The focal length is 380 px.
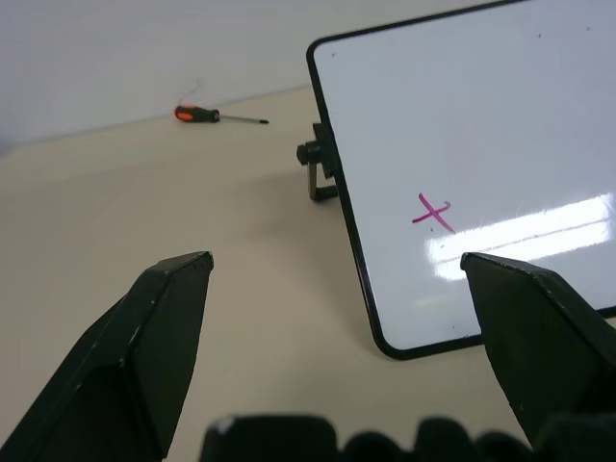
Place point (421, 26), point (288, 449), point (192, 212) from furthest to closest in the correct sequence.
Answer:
point (192, 212) > point (421, 26) > point (288, 449)

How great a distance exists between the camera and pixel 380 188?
0.705 feet

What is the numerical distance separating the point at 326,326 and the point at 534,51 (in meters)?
0.214

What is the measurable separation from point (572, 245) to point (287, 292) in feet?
0.531

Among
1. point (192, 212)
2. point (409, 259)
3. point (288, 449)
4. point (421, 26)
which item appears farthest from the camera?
point (192, 212)

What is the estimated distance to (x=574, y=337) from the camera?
0.210ft

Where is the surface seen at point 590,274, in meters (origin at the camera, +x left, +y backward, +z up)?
(-0.147, -0.195, -0.022)

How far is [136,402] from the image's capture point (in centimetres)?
6.3

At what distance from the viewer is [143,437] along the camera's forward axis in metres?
0.067

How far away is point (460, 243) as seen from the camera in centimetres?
20.4

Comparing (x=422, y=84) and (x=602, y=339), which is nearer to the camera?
(x=602, y=339)

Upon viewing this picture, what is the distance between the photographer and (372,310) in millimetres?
198

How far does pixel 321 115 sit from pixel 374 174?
4.9 centimetres

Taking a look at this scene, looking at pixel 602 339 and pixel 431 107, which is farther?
pixel 431 107

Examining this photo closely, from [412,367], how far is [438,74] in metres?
0.174

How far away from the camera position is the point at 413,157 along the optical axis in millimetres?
219

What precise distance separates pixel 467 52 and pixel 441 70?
22 millimetres

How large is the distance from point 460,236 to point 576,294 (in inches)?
5.43

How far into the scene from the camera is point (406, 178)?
0.708 ft

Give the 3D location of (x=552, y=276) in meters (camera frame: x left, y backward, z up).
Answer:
(-0.049, -0.076, -0.009)

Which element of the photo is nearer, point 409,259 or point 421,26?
point 409,259

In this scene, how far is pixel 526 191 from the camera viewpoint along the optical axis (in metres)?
0.210

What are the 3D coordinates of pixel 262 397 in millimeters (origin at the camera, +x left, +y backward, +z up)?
(23, -192, -84)
